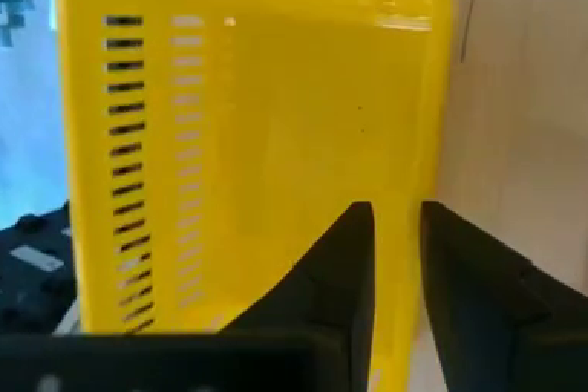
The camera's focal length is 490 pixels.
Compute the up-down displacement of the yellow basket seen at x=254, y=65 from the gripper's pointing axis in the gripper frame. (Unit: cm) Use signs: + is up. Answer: 1.9
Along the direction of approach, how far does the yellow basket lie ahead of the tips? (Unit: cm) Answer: 7.2
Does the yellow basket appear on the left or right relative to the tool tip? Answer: left
